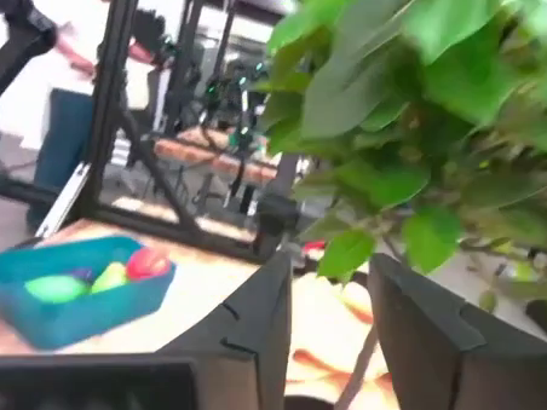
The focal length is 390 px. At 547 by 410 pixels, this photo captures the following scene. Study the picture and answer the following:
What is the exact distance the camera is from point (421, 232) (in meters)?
0.141

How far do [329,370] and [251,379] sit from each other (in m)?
0.515

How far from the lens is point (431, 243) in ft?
0.453

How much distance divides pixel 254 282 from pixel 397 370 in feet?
0.129

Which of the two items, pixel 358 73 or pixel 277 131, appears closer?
pixel 358 73

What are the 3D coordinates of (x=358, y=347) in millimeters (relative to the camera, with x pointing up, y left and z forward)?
(-204, -123, 558)

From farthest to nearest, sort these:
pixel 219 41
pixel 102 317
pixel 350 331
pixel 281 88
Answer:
1. pixel 219 41
2. pixel 350 331
3. pixel 102 317
4. pixel 281 88

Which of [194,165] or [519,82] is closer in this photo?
[519,82]

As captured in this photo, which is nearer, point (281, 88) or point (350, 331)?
point (281, 88)

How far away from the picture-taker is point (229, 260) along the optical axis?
78.7 centimetres

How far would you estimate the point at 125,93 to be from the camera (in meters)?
0.756

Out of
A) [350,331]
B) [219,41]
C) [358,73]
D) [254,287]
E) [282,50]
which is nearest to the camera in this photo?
[254,287]

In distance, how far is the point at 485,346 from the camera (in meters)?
0.059

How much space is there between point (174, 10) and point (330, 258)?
157.86 inches

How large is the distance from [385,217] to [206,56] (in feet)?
11.374

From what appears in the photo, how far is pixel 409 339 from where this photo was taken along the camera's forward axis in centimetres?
8.1

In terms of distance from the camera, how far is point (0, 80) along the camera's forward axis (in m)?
0.801

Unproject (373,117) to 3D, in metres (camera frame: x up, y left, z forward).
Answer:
(0.030, -0.034, 0.133)

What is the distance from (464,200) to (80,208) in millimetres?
767

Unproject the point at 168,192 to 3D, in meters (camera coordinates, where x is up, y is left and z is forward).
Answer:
(0.024, 0.203, 0.790)

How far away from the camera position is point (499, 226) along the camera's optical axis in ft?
0.477

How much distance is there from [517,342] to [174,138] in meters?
2.113

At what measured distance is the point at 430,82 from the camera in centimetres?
12.1
